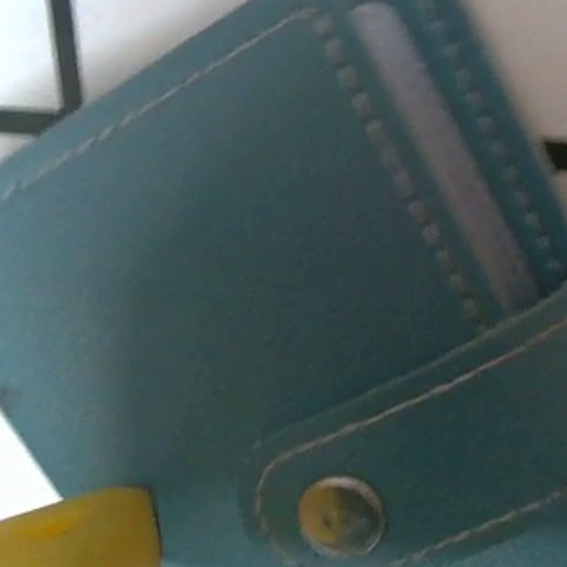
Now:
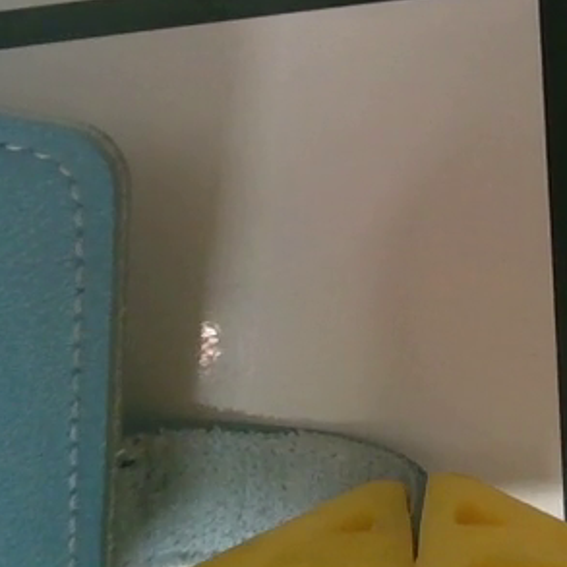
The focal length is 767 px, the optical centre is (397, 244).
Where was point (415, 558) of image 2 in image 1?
on the gripper
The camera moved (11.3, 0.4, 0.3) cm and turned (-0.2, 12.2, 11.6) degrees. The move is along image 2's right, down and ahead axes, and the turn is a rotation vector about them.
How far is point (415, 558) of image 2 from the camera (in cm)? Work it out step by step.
In image 1: it moves with the camera, so can't triangulate
Depth by eye ≈ 7.2 cm
